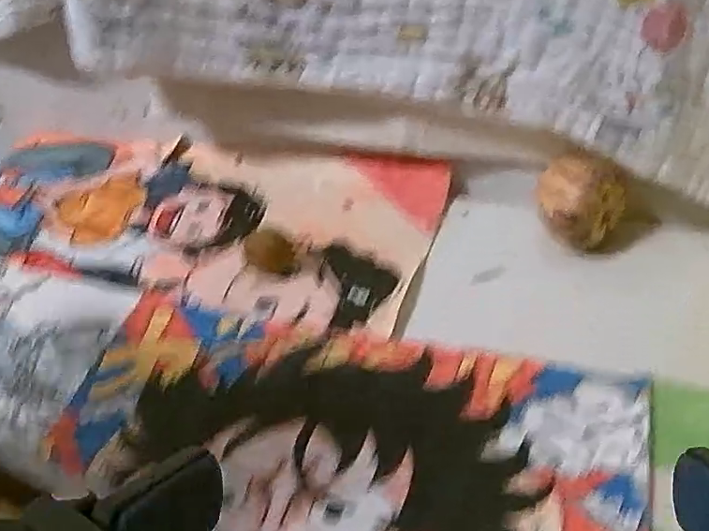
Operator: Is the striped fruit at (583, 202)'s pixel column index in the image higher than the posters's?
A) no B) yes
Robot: B) yes
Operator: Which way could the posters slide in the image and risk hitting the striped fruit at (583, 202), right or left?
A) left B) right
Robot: B) right
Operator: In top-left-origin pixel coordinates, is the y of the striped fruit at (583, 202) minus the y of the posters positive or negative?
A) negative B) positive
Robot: A) negative
